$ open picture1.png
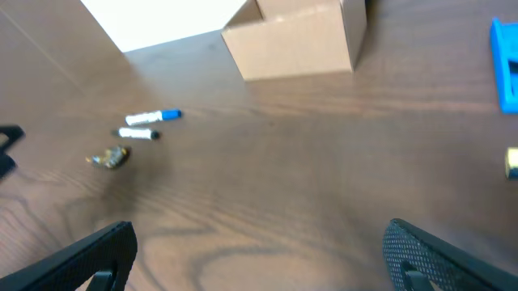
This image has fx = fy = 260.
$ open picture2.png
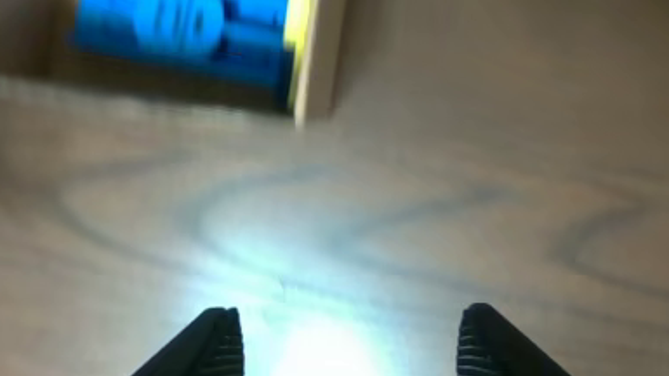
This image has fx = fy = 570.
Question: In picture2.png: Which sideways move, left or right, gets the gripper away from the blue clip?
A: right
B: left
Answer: A

